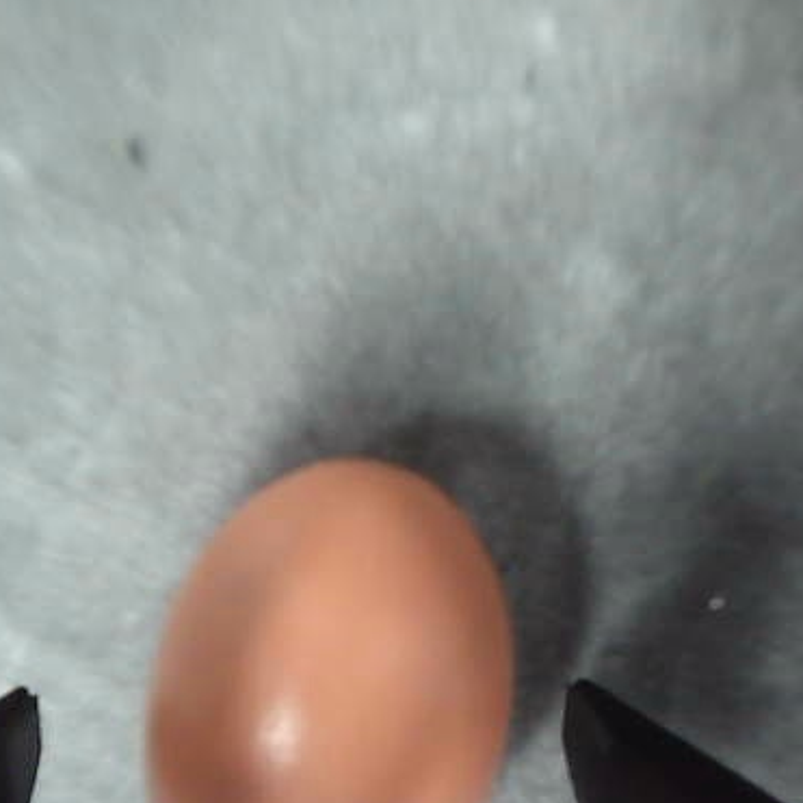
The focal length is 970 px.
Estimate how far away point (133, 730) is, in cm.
15.0
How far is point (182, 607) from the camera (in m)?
0.119
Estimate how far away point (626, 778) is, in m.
0.102
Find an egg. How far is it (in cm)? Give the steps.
Pixel: (334, 689)
Endpoints: (155, 676), (504, 740)
Span in pixels = √((504 − 155)² + (740 − 676)²) = 355 px
Real span ≈ 4.1 cm
Depth = focal length × real span / span in pixels = 970 × 4.1 / 355 = 11.2 cm
